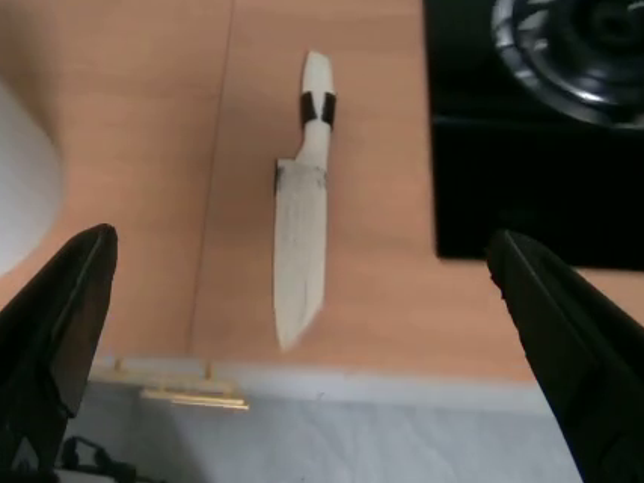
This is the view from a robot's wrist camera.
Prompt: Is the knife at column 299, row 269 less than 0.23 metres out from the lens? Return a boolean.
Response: false

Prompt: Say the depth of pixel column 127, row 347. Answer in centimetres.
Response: 37.3 centimetres

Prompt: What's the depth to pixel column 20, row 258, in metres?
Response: 0.373 metres

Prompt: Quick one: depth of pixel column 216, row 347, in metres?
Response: 0.382 metres

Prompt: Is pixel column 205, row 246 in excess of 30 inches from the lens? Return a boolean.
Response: false

